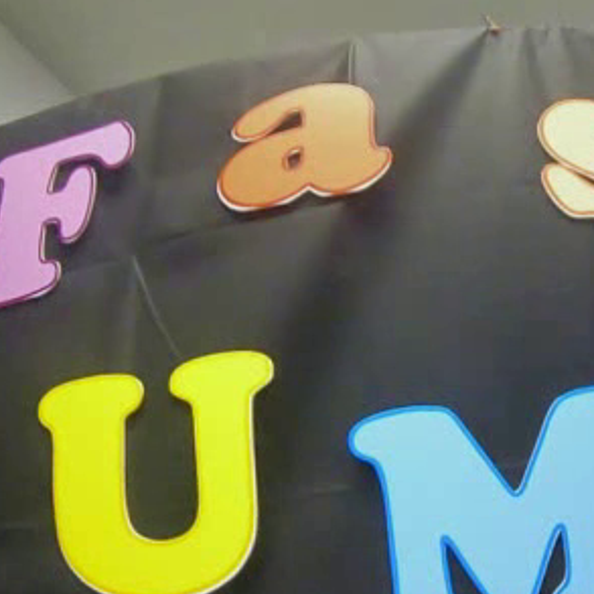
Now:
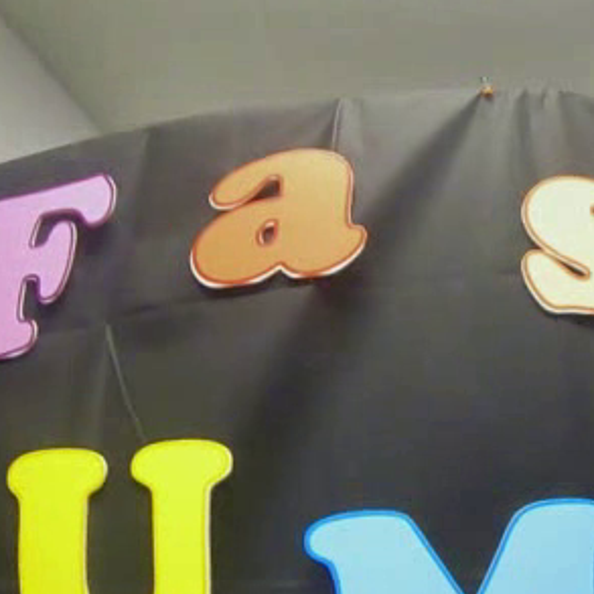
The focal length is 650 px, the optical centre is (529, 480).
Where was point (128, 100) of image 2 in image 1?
[116, 69]
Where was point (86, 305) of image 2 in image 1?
[110, 240]
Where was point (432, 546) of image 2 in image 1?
[475, 438]
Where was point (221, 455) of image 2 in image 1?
[262, 363]
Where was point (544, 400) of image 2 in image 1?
[572, 299]
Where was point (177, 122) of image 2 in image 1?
[188, 70]
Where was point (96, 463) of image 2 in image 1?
[132, 385]
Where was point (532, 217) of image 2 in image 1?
[547, 135]
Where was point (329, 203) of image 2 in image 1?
[352, 129]
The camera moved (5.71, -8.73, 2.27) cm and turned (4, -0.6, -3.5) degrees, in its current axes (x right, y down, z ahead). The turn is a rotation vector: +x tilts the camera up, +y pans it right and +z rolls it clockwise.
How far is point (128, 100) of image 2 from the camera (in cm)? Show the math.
Same point in image 1: (116, 69)
Lens distortion: too large to triangulate
Depth by eye: about 148.3 cm
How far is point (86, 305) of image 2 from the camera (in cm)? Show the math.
Same point in image 1: (110, 240)
Lens distortion: too large to triangulate
Depth by eye: about 67.8 cm
